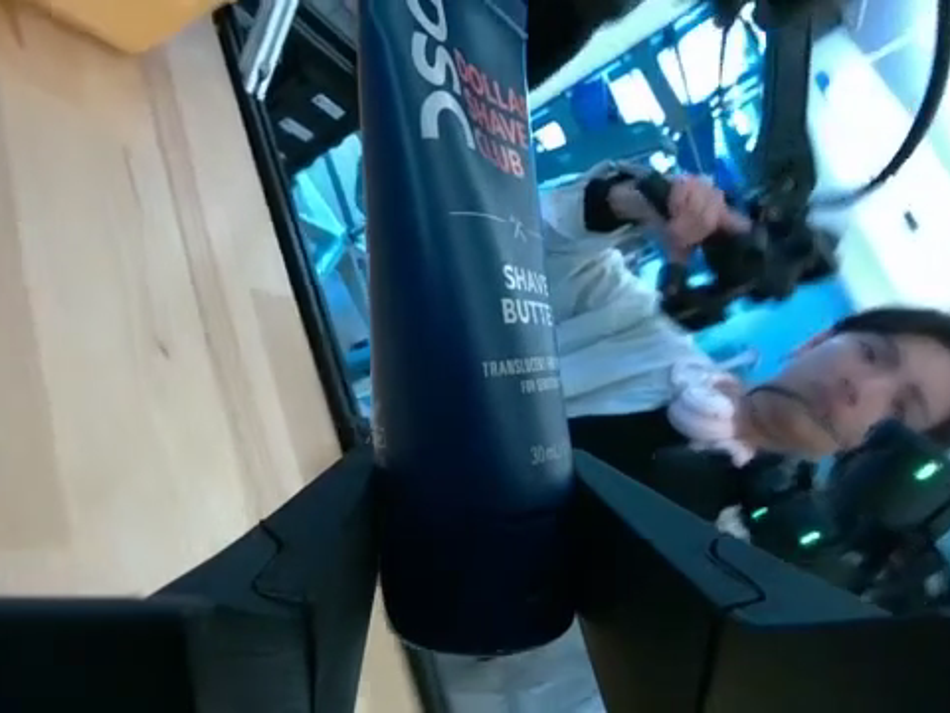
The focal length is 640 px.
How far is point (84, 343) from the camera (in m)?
0.28
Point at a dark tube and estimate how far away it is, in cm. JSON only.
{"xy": [466, 339], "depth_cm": 8.8}
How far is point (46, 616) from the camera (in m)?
0.04
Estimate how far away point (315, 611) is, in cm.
6.0
